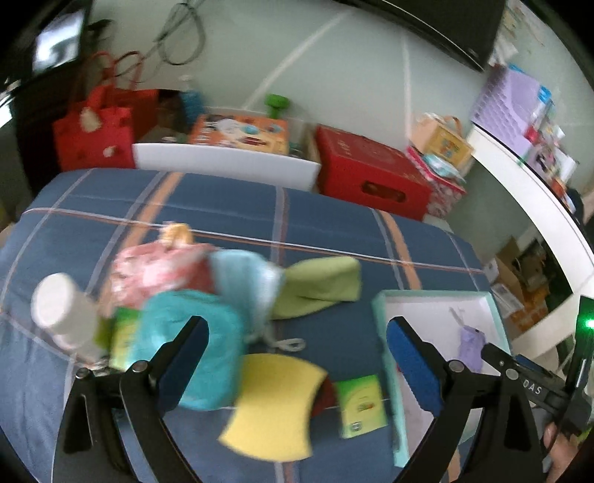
- camera distance: the light blue mask @ (249, 282) less than the white board @ (223, 164)?
1) Yes 2) No
- 1
- Camera distance of the small green box @ (362, 405)?
1) 97 millimeters 2) 187 millimeters
- 2
- What's the depth of pixel (419, 328) in this frame?
1) 1307 millimeters 2) 285 millimeters 3) 610 millimeters
- 2
